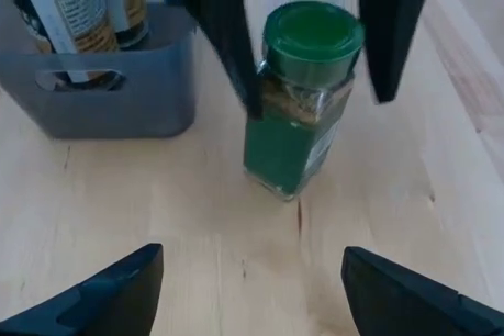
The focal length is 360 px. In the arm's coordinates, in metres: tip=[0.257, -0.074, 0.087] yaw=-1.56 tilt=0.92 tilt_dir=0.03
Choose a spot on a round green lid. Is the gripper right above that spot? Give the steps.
Round green lid: at (313, 32)
Going straight down, the gripper lands at: (239, 334)
Gap right in the image ≈ 0.033 m
Gap up in the image ≈ 0.101 m
Image right, in the arm's axes = (cos(yaw), sin(yaw)) = (cos(-1.56), sin(-1.56)) = (0.011, -1.000)
Image up, in the arm's axes = (-sin(yaw), cos(yaw)) = (1.000, 0.011)
Move = gap right × image right + gap up × image up = 0.033 × (0.011, -1.000) + 0.101 × (1.000, 0.011) = (0.101, -0.032) m
Goal = tip + move = (0.257, -0.074) + (0.101, -0.032) = (0.358, -0.106) m
Length of the move = √(0.101² + (-0.032)²) = 0.106 m
Lined up (within 0.02 m)? 0.106 ≥ 0.02, so no
